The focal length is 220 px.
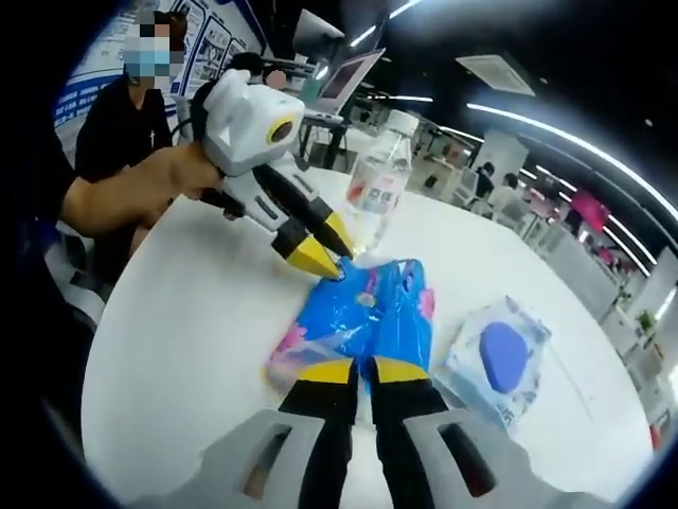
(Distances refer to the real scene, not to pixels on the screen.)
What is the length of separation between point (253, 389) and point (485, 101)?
16.332 feet

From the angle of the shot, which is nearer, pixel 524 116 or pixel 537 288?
pixel 537 288

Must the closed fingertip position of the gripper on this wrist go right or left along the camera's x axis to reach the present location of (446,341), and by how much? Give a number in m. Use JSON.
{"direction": "right", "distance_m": 0.076}

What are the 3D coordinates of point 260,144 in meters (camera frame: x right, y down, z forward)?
(-0.078, -0.086, 0.142)

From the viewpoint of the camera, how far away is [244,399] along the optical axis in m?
0.109

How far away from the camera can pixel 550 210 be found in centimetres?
253.6

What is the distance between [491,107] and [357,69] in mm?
4476

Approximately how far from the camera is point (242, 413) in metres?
0.101

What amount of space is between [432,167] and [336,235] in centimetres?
485.1

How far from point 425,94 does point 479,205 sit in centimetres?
316.7

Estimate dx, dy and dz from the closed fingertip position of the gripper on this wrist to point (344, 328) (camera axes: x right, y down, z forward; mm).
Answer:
(-25, -5, 27)

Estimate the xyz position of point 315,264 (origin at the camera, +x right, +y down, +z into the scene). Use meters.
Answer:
(-0.042, 0.006, 0.194)

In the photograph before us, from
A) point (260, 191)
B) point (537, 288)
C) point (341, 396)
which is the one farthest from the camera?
point (537, 288)

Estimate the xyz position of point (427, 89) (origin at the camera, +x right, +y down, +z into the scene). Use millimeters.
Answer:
(1419, -3741, 3818)

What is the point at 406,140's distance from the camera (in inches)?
8.24

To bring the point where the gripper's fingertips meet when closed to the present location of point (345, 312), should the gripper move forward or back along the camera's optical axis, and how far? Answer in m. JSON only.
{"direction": "forward", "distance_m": 0.046}

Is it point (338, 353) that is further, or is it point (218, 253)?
point (218, 253)

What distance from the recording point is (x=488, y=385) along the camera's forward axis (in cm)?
16.0

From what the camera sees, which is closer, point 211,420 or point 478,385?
point 211,420

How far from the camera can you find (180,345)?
114mm

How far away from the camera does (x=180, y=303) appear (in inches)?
5.47

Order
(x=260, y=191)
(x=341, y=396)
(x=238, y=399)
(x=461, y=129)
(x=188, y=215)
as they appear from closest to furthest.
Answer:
(x=341, y=396) → (x=238, y=399) → (x=260, y=191) → (x=188, y=215) → (x=461, y=129)

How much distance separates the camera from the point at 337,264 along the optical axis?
0.215 metres

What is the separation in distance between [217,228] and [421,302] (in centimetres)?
24.1

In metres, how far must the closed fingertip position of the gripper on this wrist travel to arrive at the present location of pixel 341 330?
0.037

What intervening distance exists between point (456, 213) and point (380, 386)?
67.1 centimetres

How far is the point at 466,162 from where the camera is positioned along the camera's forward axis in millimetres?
4233
